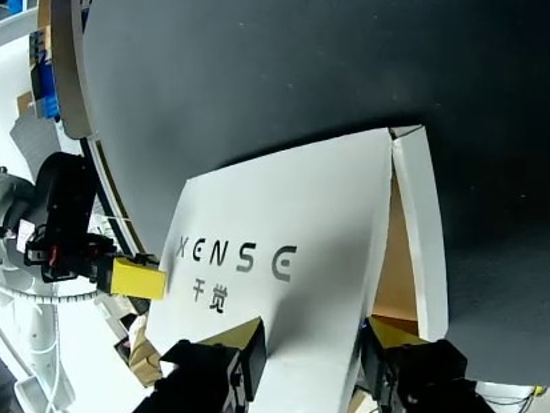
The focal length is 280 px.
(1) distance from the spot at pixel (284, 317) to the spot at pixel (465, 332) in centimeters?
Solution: 13.6 centimetres
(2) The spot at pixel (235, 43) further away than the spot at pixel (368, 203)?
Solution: yes
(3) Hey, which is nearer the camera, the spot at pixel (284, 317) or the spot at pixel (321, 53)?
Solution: the spot at pixel (284, 317)
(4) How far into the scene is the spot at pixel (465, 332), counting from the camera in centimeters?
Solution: 14.8 centimetres
